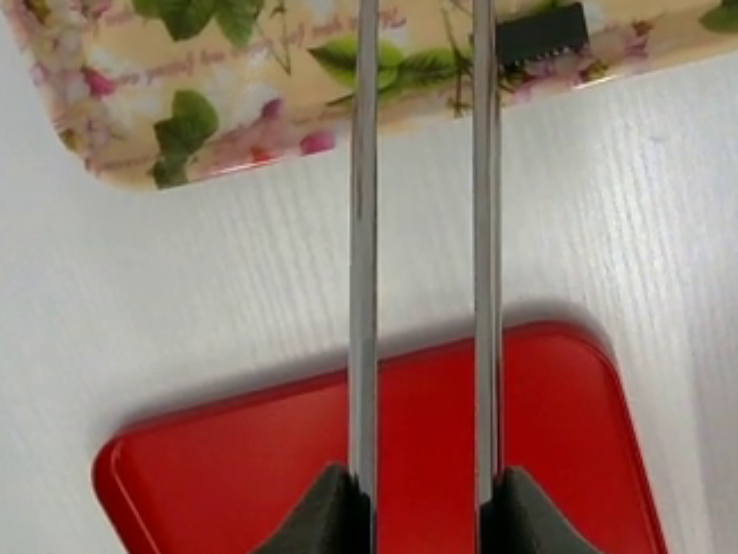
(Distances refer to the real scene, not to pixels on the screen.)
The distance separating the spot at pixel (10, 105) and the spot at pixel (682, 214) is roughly 20.1 centimetres.
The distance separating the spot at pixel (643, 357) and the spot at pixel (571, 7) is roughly 10.7 centimetres.
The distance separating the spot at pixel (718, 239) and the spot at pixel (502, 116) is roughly 7.2 centimetres.
